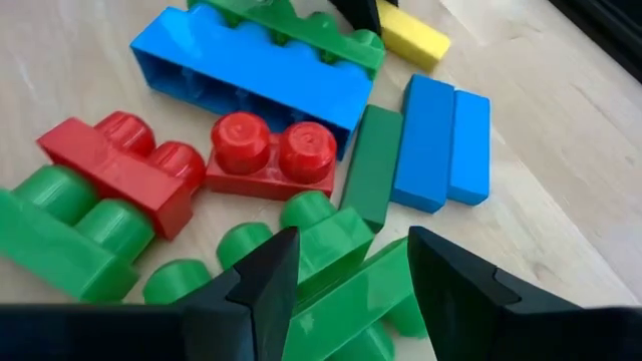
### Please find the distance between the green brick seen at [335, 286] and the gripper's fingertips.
Around 3.6cm

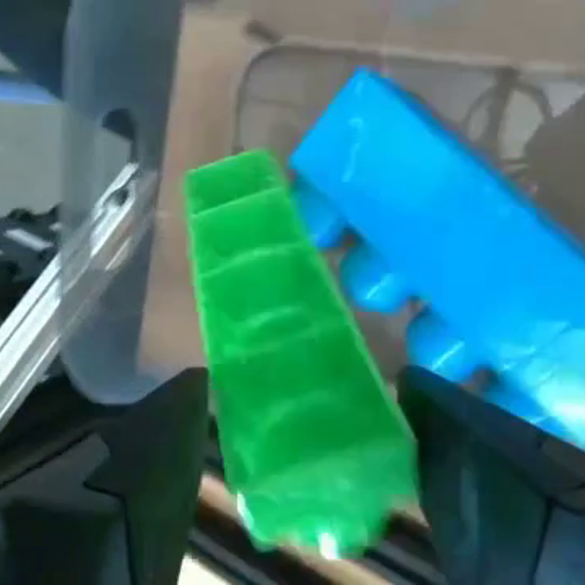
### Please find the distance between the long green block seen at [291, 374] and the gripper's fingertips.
Around 1.0cm

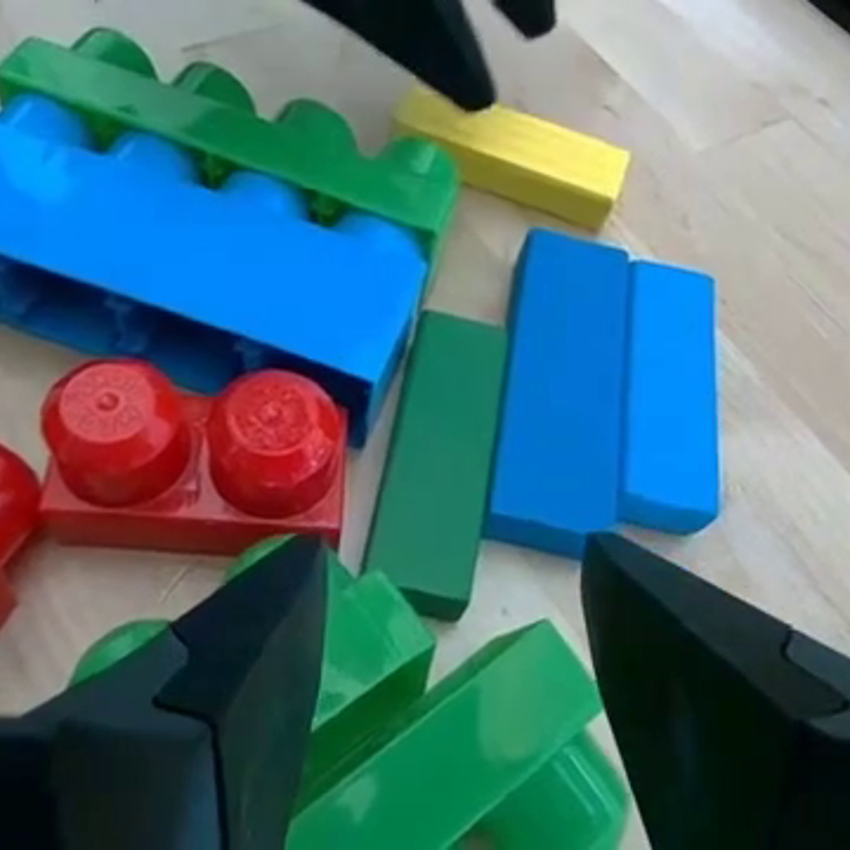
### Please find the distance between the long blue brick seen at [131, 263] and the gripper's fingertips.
Around 10.9cm

